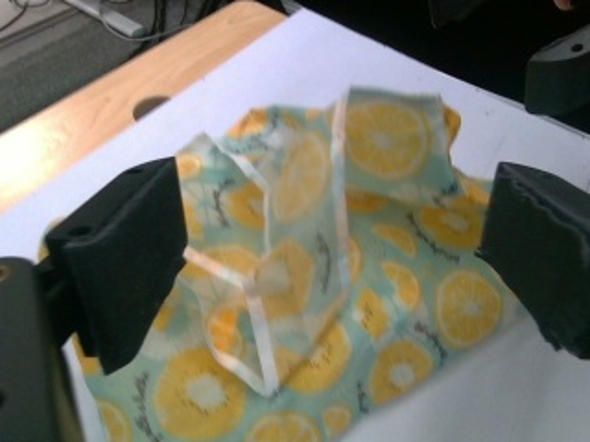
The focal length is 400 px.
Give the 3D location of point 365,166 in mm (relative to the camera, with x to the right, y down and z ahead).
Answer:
(43, -33, 242)

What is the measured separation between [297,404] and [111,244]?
0.176 m

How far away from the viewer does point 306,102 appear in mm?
423

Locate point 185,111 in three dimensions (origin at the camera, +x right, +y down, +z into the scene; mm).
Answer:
(-107, -108, 396)

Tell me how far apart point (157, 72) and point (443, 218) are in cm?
35.6

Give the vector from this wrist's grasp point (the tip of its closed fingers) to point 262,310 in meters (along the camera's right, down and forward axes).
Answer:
(-0.024, 0.050, 0.097)

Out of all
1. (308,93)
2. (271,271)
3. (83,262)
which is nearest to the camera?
(83,262)

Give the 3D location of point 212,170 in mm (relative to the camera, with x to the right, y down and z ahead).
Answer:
(-61, -38, 300)

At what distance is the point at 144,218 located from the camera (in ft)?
0.275

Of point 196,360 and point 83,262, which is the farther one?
point 196,360

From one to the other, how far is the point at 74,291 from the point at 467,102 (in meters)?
0.466

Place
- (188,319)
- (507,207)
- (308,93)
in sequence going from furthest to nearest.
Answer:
(308,93), (188,319), (507,207)

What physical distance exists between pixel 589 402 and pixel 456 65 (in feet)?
4.117

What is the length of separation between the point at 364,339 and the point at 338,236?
0.224ft

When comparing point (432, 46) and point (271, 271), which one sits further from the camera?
point (432, 46)

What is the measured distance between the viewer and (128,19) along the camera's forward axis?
1519 millimetres

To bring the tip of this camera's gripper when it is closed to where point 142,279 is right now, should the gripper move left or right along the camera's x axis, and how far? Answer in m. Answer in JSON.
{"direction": "left", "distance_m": 0.040}

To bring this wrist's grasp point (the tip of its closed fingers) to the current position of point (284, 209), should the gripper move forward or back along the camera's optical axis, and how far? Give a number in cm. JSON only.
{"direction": "forward", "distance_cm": 10.2}

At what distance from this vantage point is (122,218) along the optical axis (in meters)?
0.076

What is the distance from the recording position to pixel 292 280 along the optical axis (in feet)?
0.660

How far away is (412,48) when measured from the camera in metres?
1.348

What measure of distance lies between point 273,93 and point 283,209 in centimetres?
25.2

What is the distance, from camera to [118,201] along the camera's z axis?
8.1 cm

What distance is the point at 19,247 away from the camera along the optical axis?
291 mm

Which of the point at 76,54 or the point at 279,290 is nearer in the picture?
the point at 279,290

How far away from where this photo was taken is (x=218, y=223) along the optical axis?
0.272m

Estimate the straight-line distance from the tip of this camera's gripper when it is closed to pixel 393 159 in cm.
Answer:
13.6
